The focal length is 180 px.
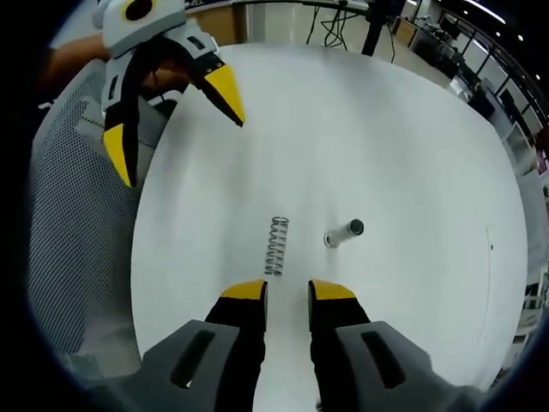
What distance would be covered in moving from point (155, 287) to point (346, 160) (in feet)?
0.825

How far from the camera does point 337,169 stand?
190 mm

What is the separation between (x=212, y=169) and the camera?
18.6 cm

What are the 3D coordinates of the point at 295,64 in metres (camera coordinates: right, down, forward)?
(0.026, -0.258, 0.267)

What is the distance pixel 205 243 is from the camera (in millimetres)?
160

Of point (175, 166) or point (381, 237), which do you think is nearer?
point (381, 237)

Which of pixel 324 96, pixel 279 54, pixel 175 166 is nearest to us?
pixel 175 166

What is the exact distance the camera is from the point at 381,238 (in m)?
0.166

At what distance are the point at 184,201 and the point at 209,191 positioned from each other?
31 millimetres

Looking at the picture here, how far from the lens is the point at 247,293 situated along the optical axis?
8.8 cm

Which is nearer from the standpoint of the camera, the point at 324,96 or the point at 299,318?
the point at 299,318

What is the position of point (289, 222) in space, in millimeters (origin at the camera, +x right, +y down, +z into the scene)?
(7, 18, 169)

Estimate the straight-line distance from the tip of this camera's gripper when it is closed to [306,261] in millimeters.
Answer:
38

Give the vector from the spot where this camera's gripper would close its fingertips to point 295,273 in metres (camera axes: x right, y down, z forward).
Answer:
(0.008, 0.000, 0.028)

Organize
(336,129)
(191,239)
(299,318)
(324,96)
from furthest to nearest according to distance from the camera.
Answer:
(324,96) > (336,129) > (191,239) > (299,318)

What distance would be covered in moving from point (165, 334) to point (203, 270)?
0.092 m

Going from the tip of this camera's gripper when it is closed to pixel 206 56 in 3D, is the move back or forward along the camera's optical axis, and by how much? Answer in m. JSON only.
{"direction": "back", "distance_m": 0.025}

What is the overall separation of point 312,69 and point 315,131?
0.541 feet

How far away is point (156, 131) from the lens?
20.7 cm

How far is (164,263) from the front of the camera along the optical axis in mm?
150

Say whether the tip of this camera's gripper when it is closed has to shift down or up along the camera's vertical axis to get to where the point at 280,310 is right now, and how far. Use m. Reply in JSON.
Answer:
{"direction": "down", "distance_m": 0.033}

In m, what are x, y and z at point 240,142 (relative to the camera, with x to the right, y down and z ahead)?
(-0.047, -0.070, 0.199)

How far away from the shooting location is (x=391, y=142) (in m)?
0.210

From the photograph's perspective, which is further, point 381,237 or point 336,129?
point 336,129

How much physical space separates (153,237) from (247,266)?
0.359 feet

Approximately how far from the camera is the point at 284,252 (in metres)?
0.159

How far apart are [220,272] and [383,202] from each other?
0.594ft
